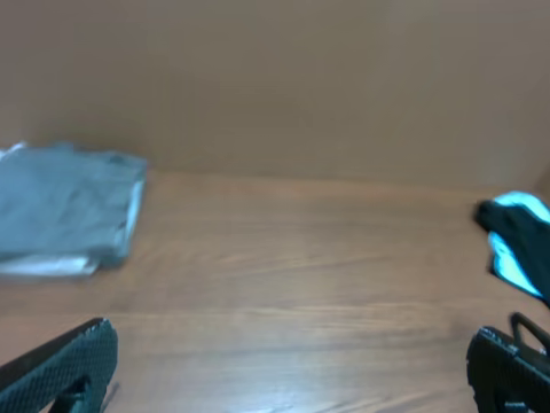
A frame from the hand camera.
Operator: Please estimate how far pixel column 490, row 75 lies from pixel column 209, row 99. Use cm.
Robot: Best guess: 61.9 cm.
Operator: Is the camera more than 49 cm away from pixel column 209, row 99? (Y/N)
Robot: Y
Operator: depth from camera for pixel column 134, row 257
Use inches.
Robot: 26.9 in, roughly.
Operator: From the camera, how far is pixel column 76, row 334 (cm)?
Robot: Close to 8.2 cm.
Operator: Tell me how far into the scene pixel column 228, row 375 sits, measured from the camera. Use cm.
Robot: The camera is 55.6 cm from pixel column 228, row 375.
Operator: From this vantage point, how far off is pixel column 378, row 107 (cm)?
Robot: Maybe 82.3 cm.
